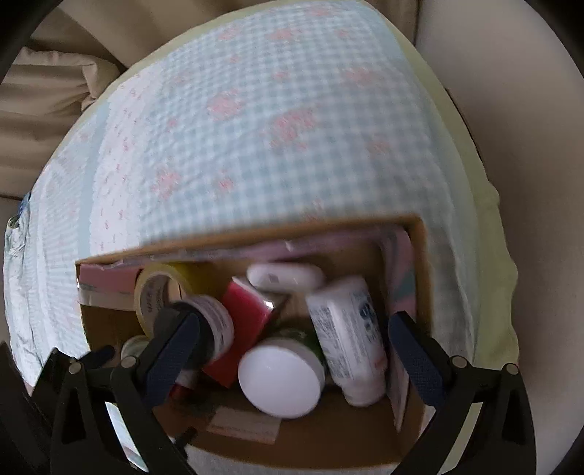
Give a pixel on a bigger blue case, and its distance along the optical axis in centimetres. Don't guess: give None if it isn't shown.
None

Where in the image do you see a white bottle, and how far from the camera (in centimetres)? Don't guess: give None if it isn't shown.
[347, 336], 14.5 centimetres

